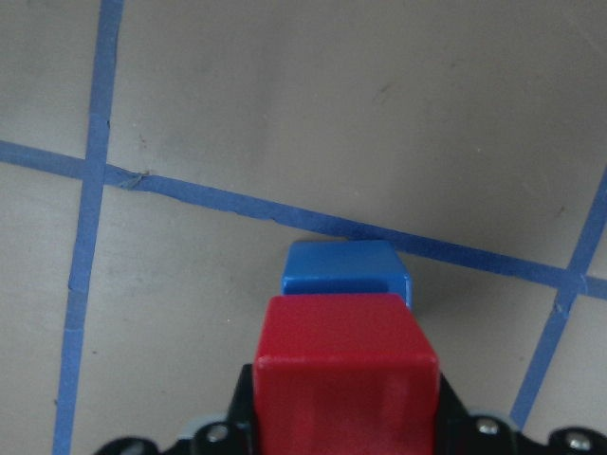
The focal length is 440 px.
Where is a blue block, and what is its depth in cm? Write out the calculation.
Location: (346, 270)
Edge pixels: (285, 262), (409, 276)
Size in the image = sqrt((409 - 285)^2 + (276 - 262)^2) = 125 px
Physical size: about 5.0 cm
Depth = focal length * physical size / size in the image = 440 * 5.0 / 125 = 17.6 cm
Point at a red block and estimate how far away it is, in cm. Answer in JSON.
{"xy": [346, 370], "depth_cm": 11.8}
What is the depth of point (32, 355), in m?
0.231
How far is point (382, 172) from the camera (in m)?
0.205
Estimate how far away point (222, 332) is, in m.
0.225
